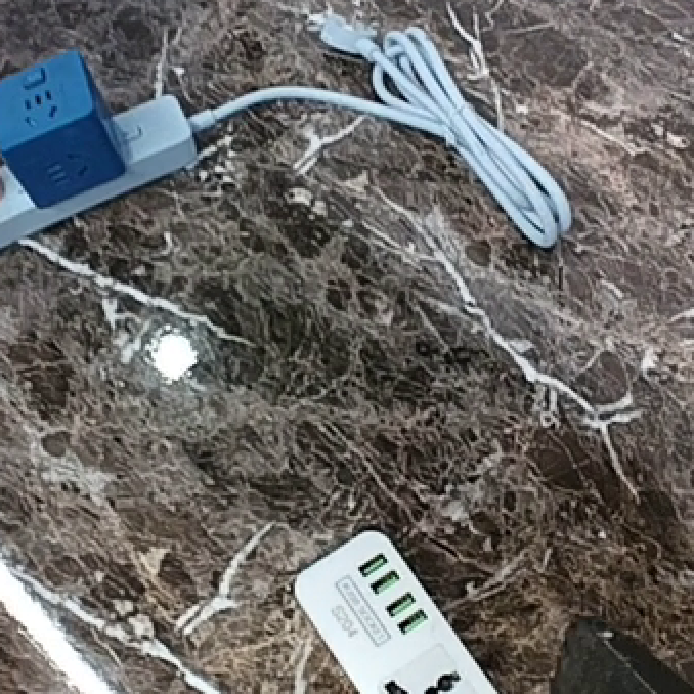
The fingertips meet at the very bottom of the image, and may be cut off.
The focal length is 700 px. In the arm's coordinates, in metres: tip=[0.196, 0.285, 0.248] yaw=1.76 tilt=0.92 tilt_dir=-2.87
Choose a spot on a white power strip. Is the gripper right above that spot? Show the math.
White power strip: pixel (365, 600)
Where the gripper would land: (322, 644)
Offset right in the picture ≈ 0.020 m
Offset up in the picture ≈ 0.020 m
Picture right, in the arm's axes = (cos(yaw), sin(yaw)) = (cos(1.76), sin(1.76)) = (-0.188, 0.982)
Picture up, in the arm's axes = (-sin(yaw), cos(yaw)) = (-0.982, -0.188)
Move = offset right × picture right + offset up × picture up = 0.020 × (-0.188, 0.982) + 0.020 × (-0.982, -0.188) = (-0.023, 0.016) m
Target = tip + move = (0.196, 0.285) + (-0.023, 0.016) = (0.173, 0.301) m
Distance to move = √((-0.023)² + 0.016²) = 0.028 m
Lined up (within 0.02 m)? 0.028 ≥ 0.02, so no
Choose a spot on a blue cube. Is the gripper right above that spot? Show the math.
Blue cube: pixel (60, 142)
Where the gripper would land: (322, 644)
Offset right in the picture ≈ -0.128 m
Offset up in the picture ≈ 0.250 m
Picture right, in the arm's axes = (cos(yaw), sin(yaw)) = (cos(1.76), sin(1.76)) = (-0.188, 0.982)
Picture up, in the arm's axes = (-sin(yaw), cos(yaw)) = (-0.982, -0.188)
Move = offset right × picture right + offset up × picture up = -0.128 × (-0.188, 0.982) + 0.250 × (-0.982, -0.188) = (-0.221, -0.173) m
Target = tip + move = (0.196, 0.285) + (-0.221, -0.173) = (-0.025, 0.112) m
Distance to move = √((-0.221)² + (-0.173)²) = 0.281 m
Lined up (within 0.02 m)? 0.281 ≥ 0.02, so no
